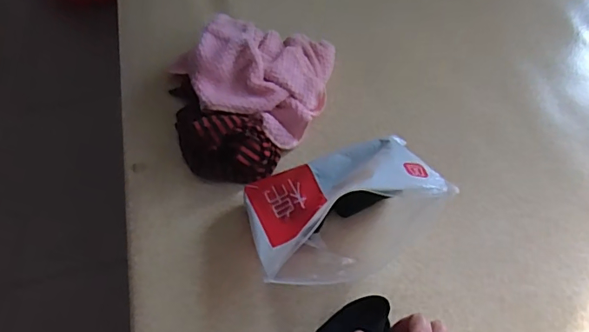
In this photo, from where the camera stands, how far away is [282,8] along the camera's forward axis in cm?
84.9

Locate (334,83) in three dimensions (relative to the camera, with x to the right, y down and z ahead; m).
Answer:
(0.061, -0.127, 0.754)

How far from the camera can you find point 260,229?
58.0 centimetres

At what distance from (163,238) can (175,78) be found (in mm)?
268

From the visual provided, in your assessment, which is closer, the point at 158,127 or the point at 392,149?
the point at 392,149

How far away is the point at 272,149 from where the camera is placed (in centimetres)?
66.9

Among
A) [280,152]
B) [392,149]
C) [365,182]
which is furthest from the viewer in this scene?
[280,152]

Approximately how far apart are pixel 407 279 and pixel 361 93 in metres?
0.30

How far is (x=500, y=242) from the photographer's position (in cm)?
62.3

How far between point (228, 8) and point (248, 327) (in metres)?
0.55

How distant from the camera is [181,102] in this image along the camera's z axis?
74.2 cm

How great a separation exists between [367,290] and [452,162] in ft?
0.74

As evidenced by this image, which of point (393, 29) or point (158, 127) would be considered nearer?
point (158, 127)

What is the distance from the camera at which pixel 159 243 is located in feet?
1.99

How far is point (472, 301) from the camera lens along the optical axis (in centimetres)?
58.3

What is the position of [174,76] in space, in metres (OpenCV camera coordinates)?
(-0.186, -0.138, 0.752)

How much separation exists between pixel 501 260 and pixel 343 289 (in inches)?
8.13

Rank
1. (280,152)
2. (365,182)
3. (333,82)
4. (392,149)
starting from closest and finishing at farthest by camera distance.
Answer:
(365,182) < (392,149) < (280,152) < (333,82)

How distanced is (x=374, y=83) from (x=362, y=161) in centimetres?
18.8

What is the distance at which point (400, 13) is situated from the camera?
826 mm

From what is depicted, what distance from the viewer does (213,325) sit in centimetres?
56.3

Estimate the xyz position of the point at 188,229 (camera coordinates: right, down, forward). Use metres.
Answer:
(-0.135, 0.080, 0.618)
